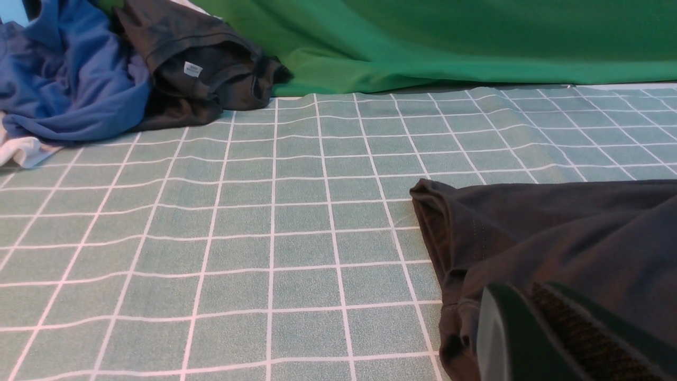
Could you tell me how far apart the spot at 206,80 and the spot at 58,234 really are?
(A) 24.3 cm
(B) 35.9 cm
A

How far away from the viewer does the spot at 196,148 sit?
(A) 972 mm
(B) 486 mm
B

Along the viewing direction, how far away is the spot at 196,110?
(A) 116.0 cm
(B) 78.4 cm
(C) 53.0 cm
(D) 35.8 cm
C

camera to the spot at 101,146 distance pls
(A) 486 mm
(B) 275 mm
A

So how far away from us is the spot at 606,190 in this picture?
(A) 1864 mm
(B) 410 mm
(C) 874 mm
B

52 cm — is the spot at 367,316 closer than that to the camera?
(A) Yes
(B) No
A

